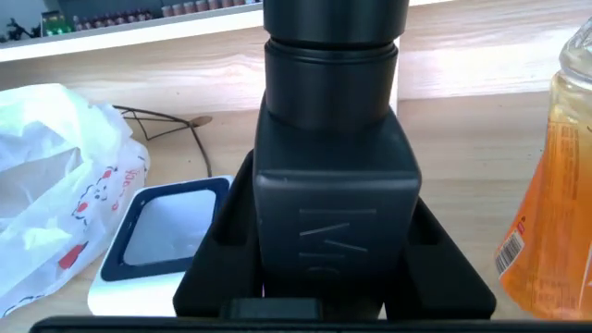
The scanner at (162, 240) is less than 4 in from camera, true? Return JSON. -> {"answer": false}
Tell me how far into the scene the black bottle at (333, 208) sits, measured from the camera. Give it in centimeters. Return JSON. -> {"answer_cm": 6.5}
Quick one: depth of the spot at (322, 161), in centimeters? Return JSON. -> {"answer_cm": 6.5}
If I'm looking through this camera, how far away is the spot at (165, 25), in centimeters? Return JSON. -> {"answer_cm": 43.4}
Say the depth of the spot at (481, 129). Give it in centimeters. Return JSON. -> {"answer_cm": 38.1}
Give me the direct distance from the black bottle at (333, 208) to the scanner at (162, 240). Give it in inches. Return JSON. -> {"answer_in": 7.6}
